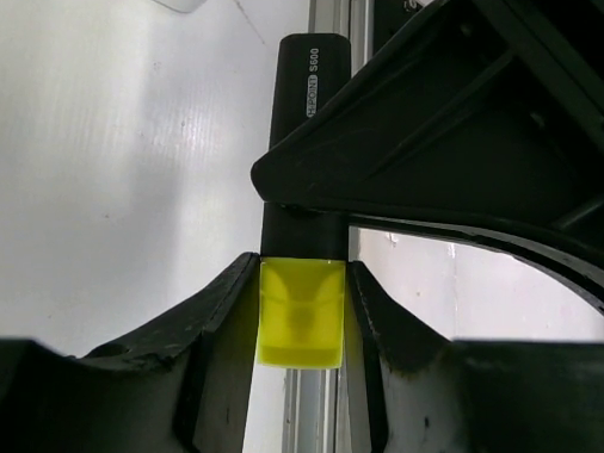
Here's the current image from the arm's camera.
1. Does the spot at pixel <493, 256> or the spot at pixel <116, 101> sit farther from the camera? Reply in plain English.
The spot at pixel <493, 256> is more distant.
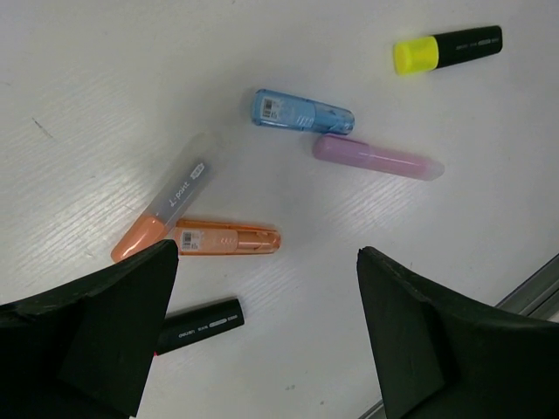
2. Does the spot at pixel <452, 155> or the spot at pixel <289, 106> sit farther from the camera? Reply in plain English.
The spot at pixel <452, 155> is more distant.
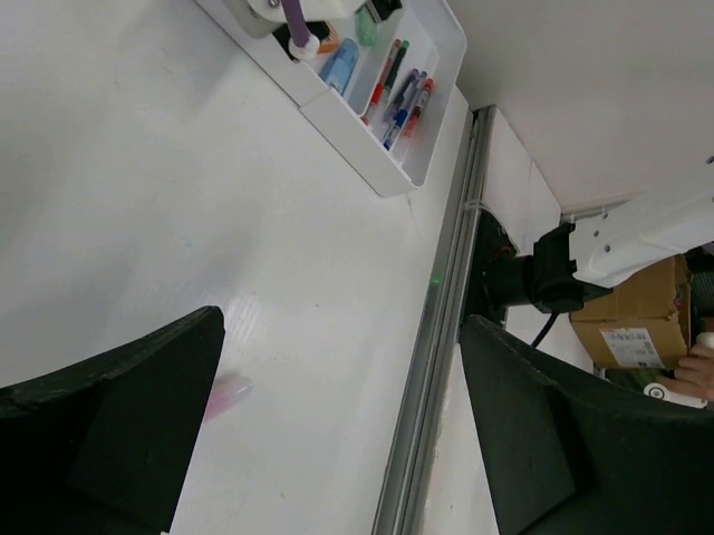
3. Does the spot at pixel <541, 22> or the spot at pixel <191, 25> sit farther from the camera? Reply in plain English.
The spot at pixel <541, 22> is more distant.
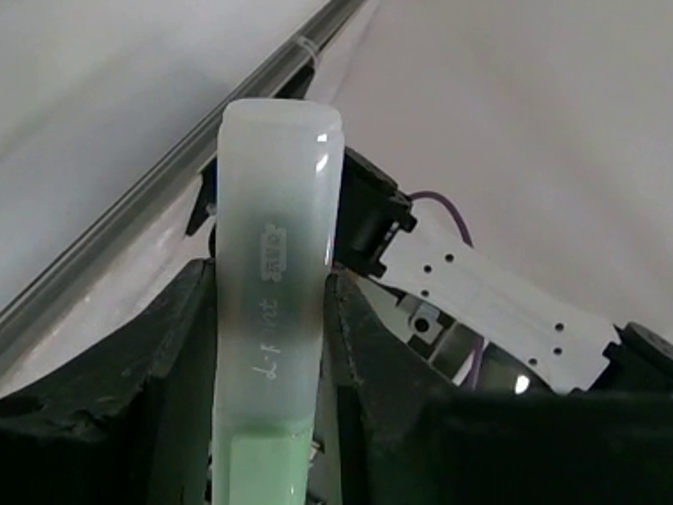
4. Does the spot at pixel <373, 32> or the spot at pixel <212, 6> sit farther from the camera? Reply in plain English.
The spot at pixel <373, 32> is more distant.
